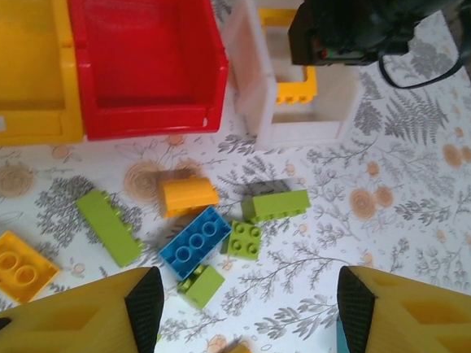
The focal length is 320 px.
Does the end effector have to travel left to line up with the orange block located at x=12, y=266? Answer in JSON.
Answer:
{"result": true}
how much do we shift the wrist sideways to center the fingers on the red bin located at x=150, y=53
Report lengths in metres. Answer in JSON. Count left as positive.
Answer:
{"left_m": 0.104}
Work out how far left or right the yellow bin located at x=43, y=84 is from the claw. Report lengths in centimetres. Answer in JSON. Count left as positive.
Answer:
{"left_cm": 18.6}
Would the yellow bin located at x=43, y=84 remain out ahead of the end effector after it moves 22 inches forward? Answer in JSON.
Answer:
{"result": false}
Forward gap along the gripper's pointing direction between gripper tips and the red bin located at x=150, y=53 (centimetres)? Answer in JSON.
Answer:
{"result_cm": 28.7}
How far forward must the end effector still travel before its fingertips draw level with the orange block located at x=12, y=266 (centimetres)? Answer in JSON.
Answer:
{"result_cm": 10.0}
